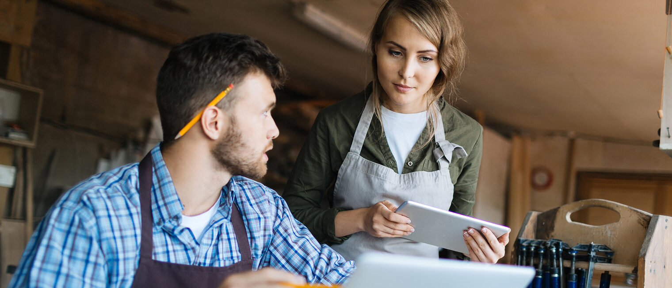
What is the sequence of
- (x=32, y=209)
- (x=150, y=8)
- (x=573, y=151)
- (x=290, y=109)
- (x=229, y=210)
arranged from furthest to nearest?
(x=573, y=151) → (x=290, y=109) → (x=150, y=8) → (x=32, y=209) → (x=229, y=210)

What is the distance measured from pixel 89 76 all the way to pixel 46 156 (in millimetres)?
831

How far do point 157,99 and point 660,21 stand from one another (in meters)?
3.30

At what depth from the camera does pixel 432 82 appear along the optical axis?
1879 mm

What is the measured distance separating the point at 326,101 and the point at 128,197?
515 cm

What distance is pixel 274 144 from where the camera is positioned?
664 cm

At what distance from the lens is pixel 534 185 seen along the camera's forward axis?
835 centimetres

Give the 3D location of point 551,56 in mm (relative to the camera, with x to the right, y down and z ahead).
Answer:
(1834, -739, 4410)

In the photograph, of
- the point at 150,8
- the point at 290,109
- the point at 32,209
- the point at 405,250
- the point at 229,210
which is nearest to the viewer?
the point at 229,210

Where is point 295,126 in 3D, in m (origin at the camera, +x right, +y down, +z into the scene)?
(-0.53, -0.23, 6.80)

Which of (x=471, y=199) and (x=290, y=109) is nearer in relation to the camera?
(x=471, y=199)

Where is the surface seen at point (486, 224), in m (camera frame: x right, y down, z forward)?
(0.44, 0.23, 1.51)

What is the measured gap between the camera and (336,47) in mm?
5031

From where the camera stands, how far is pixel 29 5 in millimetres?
4004

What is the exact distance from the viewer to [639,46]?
151 inches

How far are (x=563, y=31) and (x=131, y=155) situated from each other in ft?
13.2

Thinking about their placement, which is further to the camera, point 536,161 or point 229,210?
point 536,161

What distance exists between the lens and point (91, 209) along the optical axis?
3.69ft

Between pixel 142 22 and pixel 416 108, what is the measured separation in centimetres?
393

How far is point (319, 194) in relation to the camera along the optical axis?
2061 mm

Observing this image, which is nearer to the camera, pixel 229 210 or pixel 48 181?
pixel 229 210

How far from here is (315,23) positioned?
13.8 ft

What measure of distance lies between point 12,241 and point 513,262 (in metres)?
3.47
